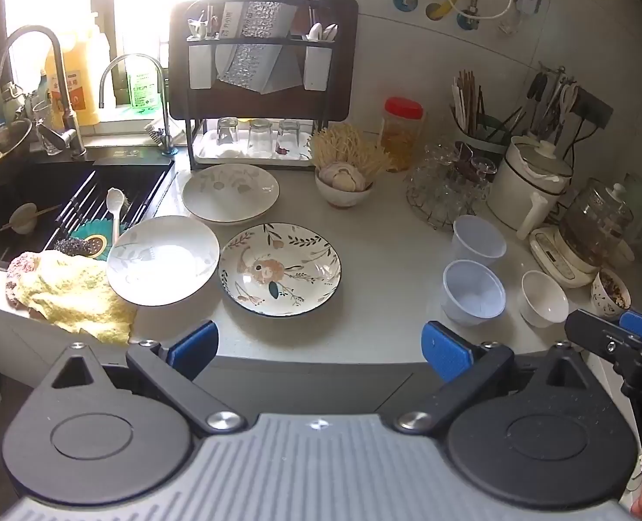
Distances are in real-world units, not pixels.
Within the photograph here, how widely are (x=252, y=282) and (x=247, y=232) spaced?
0.090 m

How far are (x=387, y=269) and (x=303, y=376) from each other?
230 mm

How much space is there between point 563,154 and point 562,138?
73 millimetres

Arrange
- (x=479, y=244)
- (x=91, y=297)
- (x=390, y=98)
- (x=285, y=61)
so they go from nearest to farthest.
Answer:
1. (x=91, y=297)
2. (x=285, y=61)
3. (x=479, y=244)
4. (x=390, y=98)

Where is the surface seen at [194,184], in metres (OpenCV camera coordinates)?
(-0.249, -0.148, 0.603)

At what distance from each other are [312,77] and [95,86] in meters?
0.623

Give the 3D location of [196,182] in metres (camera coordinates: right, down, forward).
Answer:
(-0.247, -0.153, 0.607)

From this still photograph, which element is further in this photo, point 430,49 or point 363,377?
point 430,49

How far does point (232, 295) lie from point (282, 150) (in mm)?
403

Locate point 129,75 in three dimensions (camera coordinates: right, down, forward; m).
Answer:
(-0.517, -0.493, 0.664)

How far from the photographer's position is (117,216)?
627mm

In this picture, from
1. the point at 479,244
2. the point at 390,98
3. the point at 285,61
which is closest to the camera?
the point at 285,61

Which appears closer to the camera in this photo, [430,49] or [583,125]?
[430,49]

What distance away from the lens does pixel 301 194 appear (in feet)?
2.175

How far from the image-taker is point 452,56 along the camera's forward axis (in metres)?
0.636

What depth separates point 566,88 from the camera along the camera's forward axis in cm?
54.8

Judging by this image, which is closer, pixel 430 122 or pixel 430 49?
pixel 430 49

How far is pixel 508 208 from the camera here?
675 mm

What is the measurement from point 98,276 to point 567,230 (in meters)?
0.945

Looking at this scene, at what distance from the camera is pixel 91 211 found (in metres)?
0.661

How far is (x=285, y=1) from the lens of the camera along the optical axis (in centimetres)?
44.6

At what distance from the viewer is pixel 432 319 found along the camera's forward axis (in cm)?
49.5

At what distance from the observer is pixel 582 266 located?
1.868 feet
